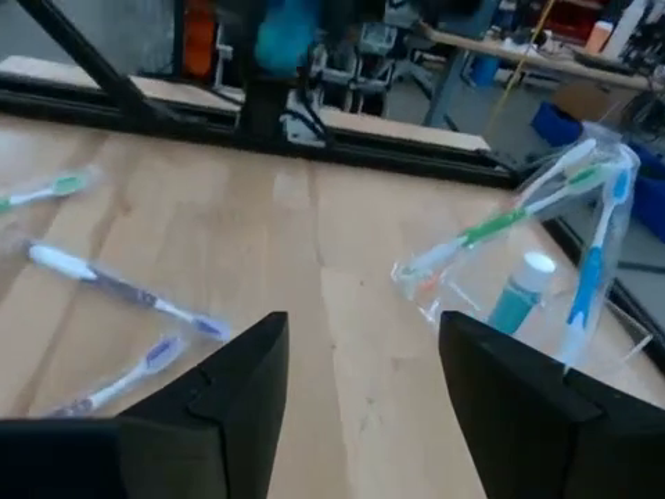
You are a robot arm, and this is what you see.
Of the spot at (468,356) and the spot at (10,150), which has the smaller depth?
spot at (468,356)
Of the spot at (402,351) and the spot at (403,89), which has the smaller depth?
spot at (402,351)
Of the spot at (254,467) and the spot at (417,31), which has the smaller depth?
spot at (254,467)
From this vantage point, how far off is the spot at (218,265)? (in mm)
381
